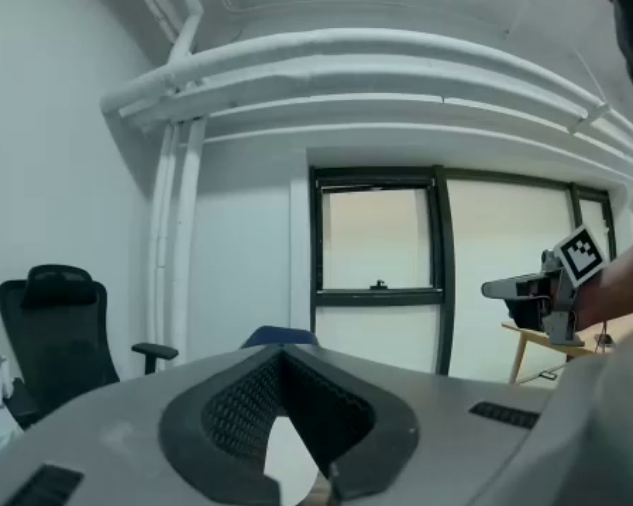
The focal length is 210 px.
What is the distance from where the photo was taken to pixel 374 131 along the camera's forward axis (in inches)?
45.76

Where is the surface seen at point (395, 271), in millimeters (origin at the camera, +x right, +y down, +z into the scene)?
(540, 127, 1458)

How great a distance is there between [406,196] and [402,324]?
0.879 meters

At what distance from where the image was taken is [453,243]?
4.500 ft

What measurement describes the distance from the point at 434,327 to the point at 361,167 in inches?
48.03

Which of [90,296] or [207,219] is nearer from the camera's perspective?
[90,296]

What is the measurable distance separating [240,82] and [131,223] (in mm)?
1051

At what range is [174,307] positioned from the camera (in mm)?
885

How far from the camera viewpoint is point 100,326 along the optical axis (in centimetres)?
65.9

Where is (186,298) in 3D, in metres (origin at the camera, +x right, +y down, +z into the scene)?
(-0.638, 0.237, 0.932)

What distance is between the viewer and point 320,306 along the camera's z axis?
1.386 m

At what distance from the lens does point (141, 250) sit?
3.604ft

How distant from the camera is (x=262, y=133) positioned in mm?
1183

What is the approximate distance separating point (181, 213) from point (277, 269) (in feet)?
1.923

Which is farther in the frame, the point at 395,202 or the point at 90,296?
the point at 395,202

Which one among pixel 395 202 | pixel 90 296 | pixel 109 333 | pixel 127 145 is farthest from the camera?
pixel 395 202

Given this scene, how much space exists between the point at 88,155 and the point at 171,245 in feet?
2.226

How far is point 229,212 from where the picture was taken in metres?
1.152

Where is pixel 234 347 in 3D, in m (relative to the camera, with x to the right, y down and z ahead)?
(-0.447, 0.548, 1.103)

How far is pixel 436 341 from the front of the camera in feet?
4.603

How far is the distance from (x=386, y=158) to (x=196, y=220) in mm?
1277

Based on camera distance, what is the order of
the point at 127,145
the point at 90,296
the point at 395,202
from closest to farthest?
the point at 90,296
the point at 127,145
the point at 395,202

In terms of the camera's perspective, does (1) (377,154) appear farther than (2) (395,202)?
No
